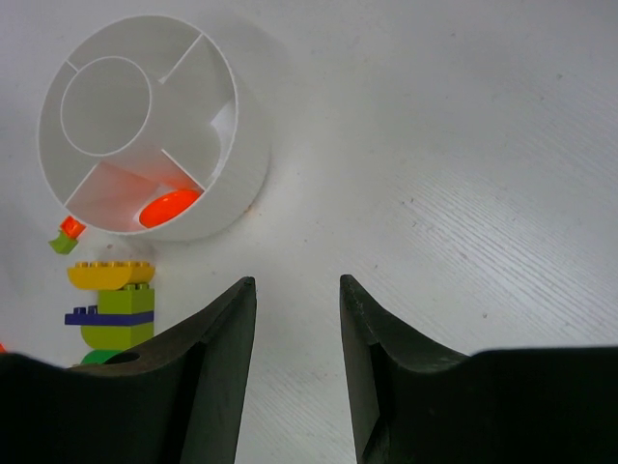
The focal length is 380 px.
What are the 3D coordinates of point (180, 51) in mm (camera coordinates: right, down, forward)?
(-95, -133, 275)

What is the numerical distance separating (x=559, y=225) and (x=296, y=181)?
0.20 metres

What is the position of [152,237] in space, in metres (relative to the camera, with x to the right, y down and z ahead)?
(-0.109, 0.002, 0.260)

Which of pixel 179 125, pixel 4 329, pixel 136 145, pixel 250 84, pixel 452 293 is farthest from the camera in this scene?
pixel 4 329

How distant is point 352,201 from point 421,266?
0.241ft

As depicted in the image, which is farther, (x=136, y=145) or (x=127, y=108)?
(x=127, y=108)

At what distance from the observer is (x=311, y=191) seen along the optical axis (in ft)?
1.03

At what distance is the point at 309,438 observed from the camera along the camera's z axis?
29.7 centimetres

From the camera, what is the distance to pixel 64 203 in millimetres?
254

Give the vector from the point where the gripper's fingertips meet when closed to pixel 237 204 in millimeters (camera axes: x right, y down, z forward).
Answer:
(-48, -41, 127)

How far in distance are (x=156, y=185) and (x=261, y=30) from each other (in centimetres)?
16.6

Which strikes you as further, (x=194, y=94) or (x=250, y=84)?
(x=250, y=84)

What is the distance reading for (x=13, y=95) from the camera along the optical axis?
0.39 meters

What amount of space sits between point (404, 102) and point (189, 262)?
224 mm

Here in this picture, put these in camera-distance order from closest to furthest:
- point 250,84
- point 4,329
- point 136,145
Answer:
point 136,145 → point 250,84 → point 4,329

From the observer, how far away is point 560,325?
0.882 ft

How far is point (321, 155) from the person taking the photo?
317 mm

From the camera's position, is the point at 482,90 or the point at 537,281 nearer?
the point at 537,281

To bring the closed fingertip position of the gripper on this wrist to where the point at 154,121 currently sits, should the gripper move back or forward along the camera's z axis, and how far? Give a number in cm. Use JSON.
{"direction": "forward", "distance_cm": 7.3}

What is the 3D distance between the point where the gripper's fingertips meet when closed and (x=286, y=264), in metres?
0.17

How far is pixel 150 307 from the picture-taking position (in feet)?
1.08

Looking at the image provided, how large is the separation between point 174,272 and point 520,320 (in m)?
0.28

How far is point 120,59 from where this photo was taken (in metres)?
0.22

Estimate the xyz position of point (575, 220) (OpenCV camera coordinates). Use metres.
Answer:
(0.192, -0.010, 0.273)

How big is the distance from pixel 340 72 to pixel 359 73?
0.02 m

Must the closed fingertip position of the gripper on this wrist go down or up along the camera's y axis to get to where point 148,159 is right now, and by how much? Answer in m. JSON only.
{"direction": "up", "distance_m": 0.067}

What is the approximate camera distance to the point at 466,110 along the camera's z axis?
297mm
